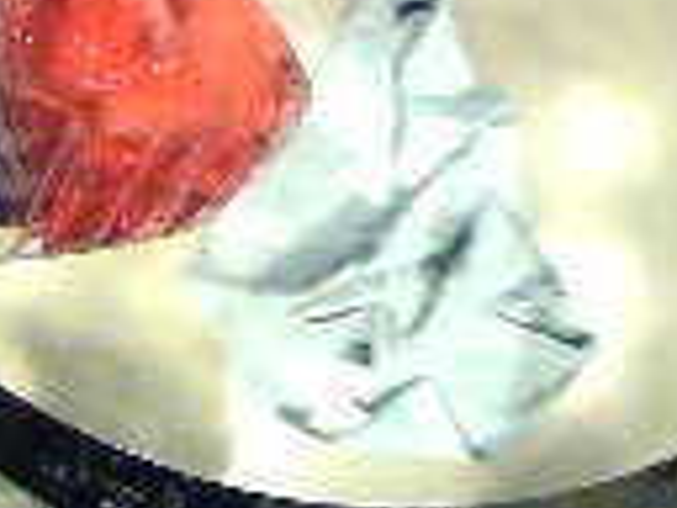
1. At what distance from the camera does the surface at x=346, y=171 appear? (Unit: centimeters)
approximately 32.5 cm
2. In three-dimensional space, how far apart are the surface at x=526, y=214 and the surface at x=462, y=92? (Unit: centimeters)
approximately 11.9 cm
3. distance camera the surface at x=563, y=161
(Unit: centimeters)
approximately 33.2 cm
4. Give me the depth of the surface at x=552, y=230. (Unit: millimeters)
approximately 343 mm
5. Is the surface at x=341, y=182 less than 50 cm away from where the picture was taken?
yes
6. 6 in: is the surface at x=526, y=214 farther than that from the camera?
yes
